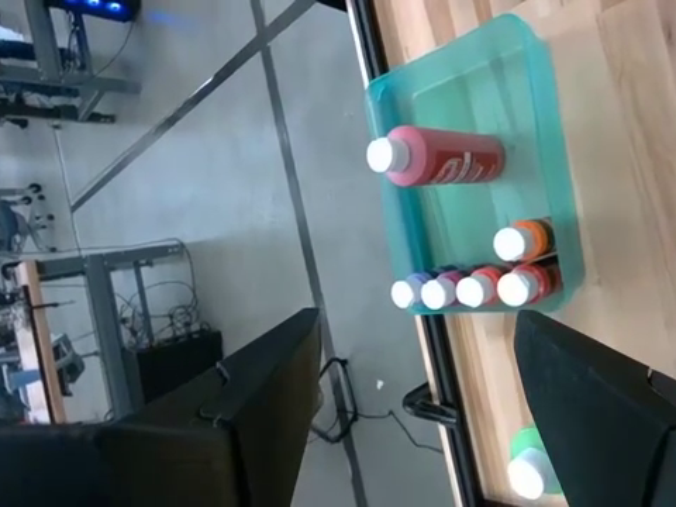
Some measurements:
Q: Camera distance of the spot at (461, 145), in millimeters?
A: Looks like 396 mm.
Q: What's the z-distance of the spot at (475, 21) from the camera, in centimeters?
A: Looks like 45.6 cm.
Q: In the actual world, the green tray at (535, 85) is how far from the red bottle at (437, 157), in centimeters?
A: About 12.3 cm.
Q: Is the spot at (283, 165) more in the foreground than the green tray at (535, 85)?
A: nope
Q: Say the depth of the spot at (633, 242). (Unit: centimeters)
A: That's 37.0 cm.
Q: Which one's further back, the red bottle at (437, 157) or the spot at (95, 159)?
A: The spot at (95, 159) is the more distant one.
